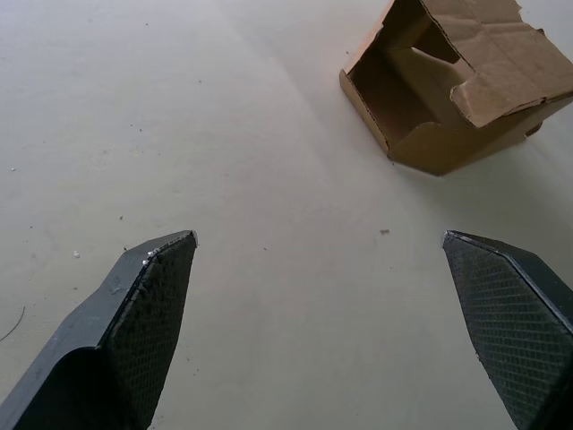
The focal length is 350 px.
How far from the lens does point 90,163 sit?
137 millimetres

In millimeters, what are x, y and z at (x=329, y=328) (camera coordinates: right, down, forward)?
(17, 45, 137)

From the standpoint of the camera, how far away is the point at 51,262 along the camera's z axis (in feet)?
0.382

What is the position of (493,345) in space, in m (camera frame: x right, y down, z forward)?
(0.045, 0.029, 0.076)

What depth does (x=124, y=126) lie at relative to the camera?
0.490 feet

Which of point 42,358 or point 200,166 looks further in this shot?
point 200,166

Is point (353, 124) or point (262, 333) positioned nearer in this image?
point (262, 333)

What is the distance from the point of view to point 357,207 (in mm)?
174

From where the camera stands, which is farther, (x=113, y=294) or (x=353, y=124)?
(x=353, y=124)

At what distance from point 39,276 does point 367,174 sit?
0.150 meters

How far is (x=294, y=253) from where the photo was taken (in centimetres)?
14.8

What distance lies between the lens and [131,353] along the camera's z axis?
0.062 m

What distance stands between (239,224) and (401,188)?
96 mm

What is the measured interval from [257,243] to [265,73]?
0.104 m

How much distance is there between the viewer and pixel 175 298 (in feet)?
0.272

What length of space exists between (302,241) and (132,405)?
99mm

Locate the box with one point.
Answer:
[447,99]

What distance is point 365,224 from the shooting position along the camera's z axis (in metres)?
0.171
